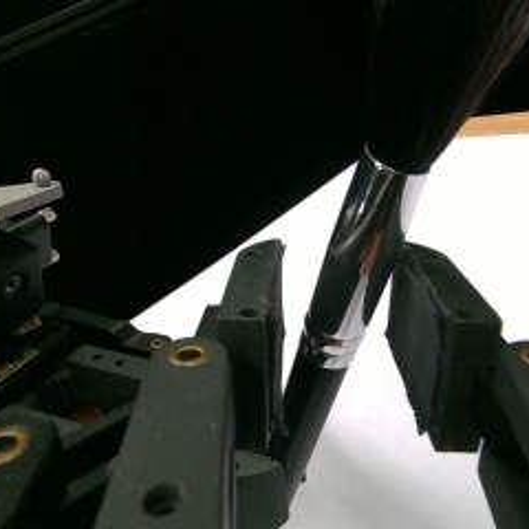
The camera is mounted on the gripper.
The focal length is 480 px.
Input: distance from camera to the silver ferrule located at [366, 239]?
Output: 0.084 meters
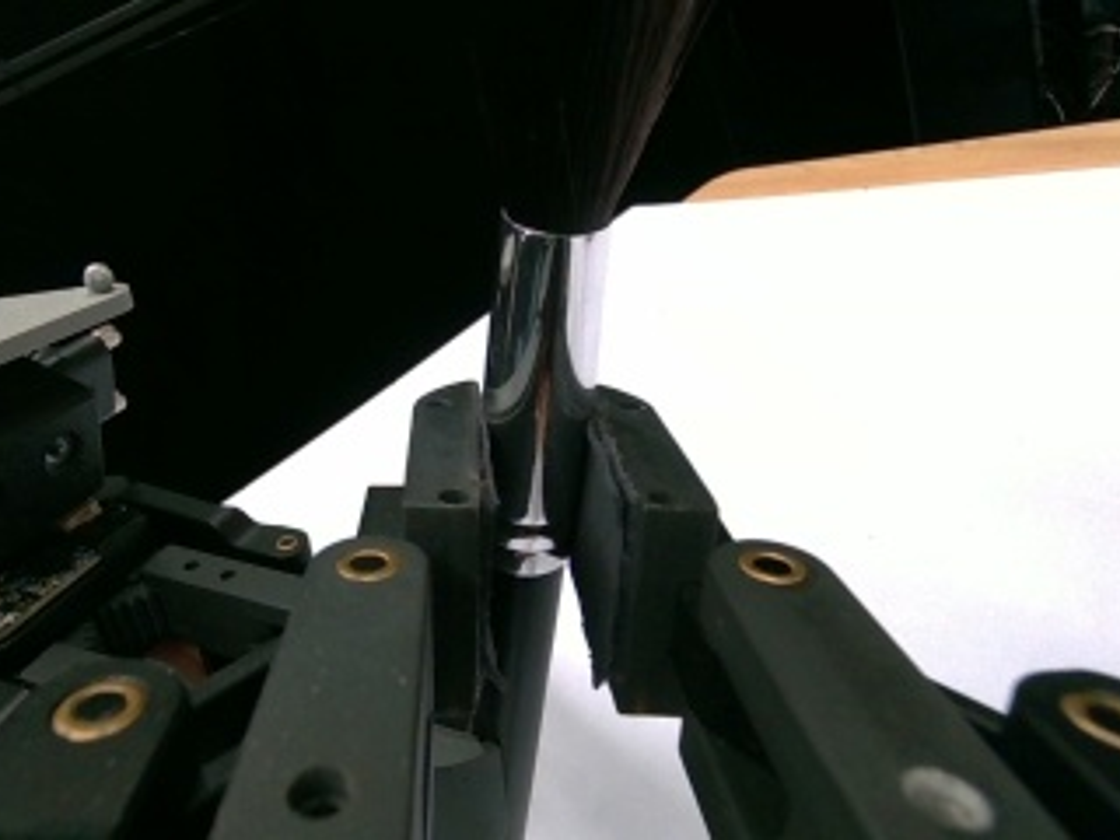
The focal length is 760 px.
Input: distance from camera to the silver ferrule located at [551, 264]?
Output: 0.079 meters
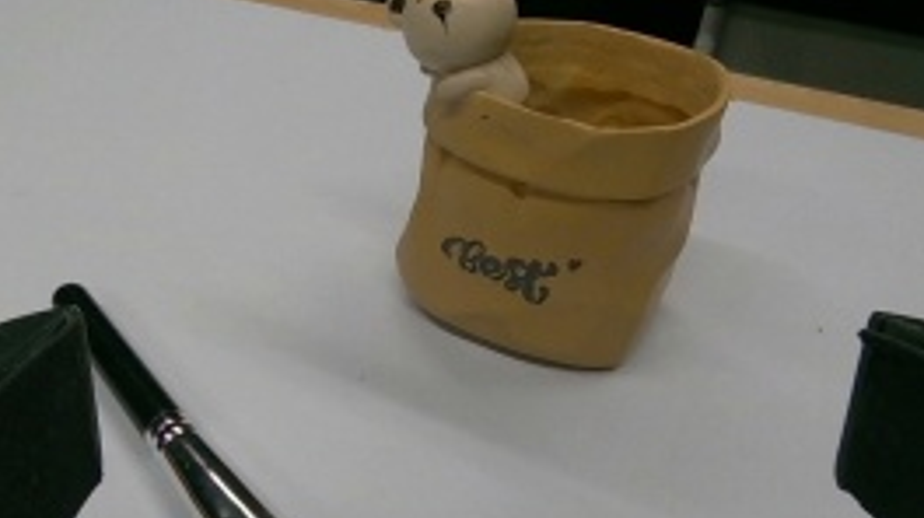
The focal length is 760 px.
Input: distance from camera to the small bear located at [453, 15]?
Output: 0.176 meters
